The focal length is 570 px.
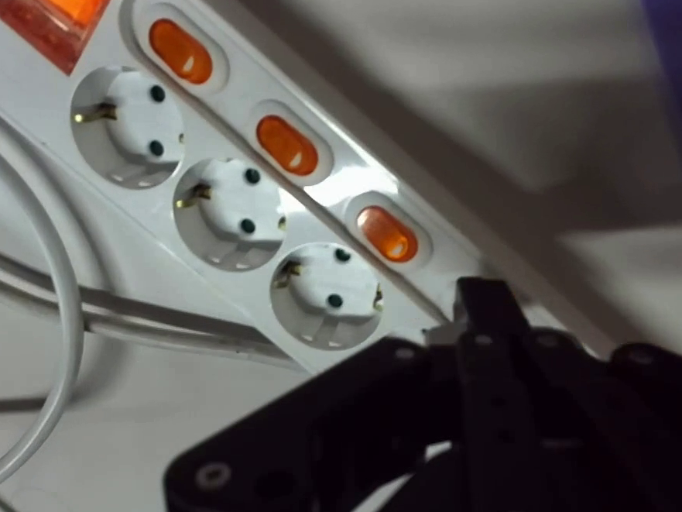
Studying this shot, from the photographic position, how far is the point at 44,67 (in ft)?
0.61

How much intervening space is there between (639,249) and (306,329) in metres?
0.12

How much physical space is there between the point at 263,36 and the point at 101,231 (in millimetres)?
120

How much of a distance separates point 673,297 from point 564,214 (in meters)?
0.05

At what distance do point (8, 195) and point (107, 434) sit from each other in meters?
0.13

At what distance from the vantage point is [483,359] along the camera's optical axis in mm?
118

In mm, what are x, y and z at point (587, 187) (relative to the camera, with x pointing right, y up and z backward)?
(87, 24, -196)

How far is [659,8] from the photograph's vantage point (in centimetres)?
17.1

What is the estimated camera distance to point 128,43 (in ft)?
0.58

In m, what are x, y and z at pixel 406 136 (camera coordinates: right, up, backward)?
(0.024, 0.043, -0.204)

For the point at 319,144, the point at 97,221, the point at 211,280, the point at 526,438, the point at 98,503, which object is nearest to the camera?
the point at 526,438

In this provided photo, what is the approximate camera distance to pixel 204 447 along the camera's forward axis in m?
0.09

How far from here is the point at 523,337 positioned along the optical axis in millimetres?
128

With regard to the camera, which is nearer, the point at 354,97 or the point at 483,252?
the point at 483,252

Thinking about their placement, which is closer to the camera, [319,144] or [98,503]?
[319,144]

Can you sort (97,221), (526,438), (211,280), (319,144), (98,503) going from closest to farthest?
(526,438), (319,144), (211,280), (97,221), (98,503)

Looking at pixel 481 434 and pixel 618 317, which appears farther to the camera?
pixel 618 317

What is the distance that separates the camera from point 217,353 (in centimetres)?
24.9

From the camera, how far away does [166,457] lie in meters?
0.30

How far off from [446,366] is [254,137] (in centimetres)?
9.8

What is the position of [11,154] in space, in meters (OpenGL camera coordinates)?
(-0.137, 0.042, -0.248)

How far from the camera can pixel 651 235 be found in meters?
0.20
